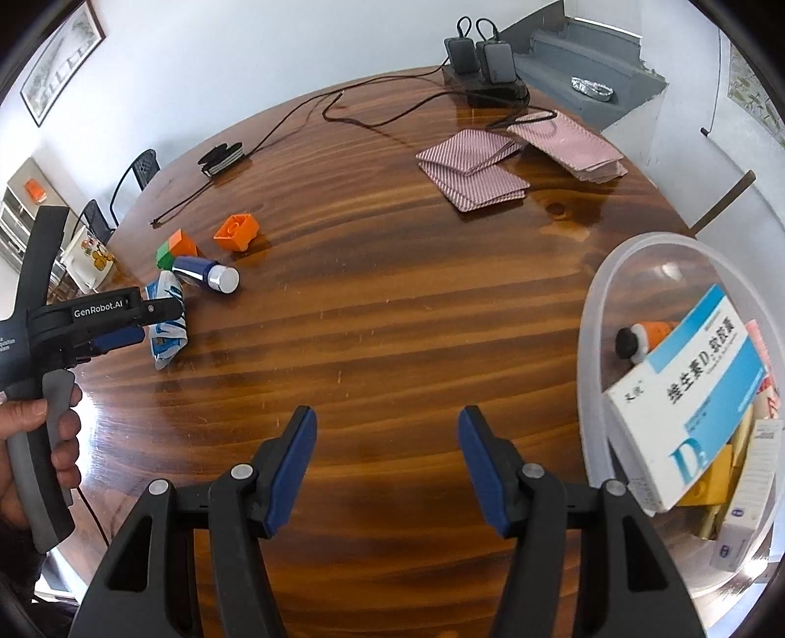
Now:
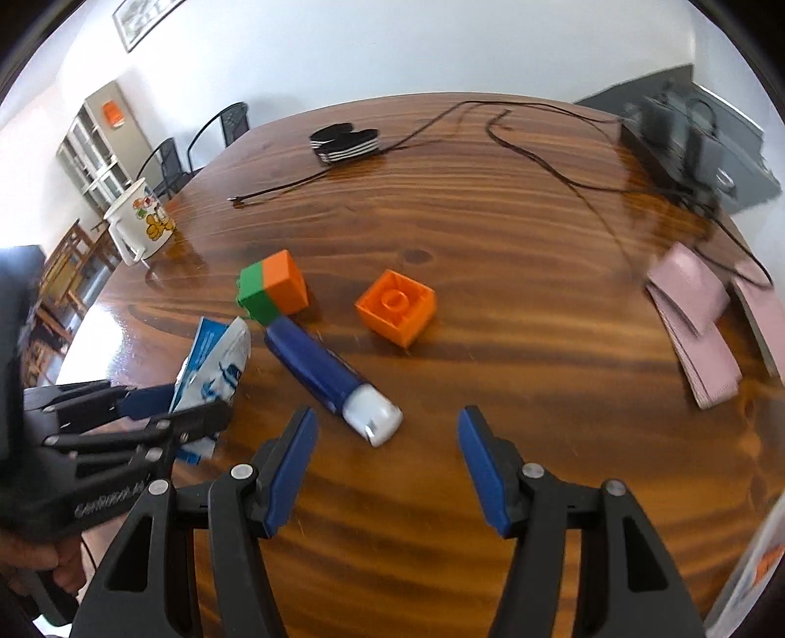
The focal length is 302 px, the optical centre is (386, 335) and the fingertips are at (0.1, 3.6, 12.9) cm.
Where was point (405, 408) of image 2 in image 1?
[242, 275]
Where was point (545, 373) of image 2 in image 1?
[324, 232]
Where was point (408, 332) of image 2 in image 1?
[242, 240]
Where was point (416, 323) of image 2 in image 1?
[245, 234]
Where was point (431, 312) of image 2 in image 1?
[255, 228]
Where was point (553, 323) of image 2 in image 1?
[333, 207]
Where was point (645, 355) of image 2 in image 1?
[407, 199]
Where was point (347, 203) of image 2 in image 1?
[221, 196]
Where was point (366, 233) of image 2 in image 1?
[230, 208]
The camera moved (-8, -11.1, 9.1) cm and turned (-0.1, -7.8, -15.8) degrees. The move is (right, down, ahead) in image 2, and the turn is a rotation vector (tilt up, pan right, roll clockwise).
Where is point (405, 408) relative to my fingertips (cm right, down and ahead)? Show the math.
Same point in image 1: (242, 275)
Lens distortion: too large to triangulate
Depth by eye ≈ 15.3 cm
Right of the camera = (x − centre x) × depth ÷ focal length = (405 − 386) × 15.3 ÷ 302 = 1.0 cm
Down from the camera = (y − centre y) × depth ÷ focal length = (408 − 335) × 15.3 ÷ 302 = 3.7 cm
From the fingertips = (right, down, depth) − fingertips = (1.0, 3.7, 15.3) − (0.1, 3.6, 12.9) = (0.9, 0.1, 2.4) cm
Between the fingers? no
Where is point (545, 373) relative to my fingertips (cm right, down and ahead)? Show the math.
Same point in image 1: (324, 232)
Lens distortion: too large to triangulate
Depth by eye ≈ 14.6 cm
Right of the camera ≈ 8.6 cm
Down from the camera ≈ 2.0 cm
From the fingertips = (right, down, depth) − fingertips = (8.6, 2.0, 14.6) − (0.1, 3.6, 12.9) = (8.5, -1.6, 1.7) cm
Between the fingers? no
